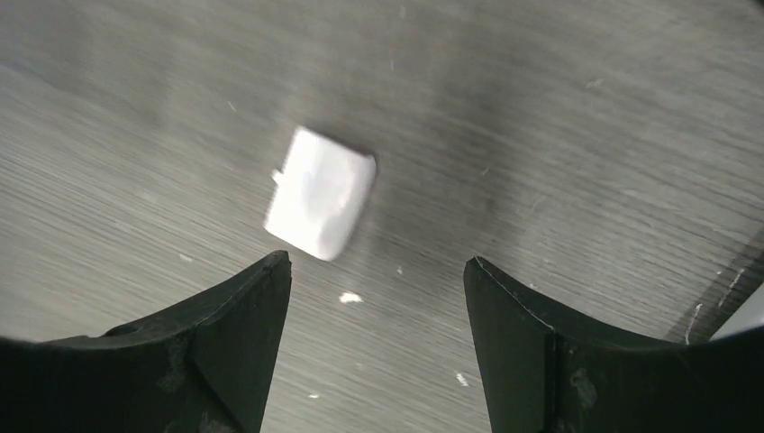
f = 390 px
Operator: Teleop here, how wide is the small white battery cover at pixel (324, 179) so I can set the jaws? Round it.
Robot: The small white battery cover at pixel (324, 179): about 0.04 m.
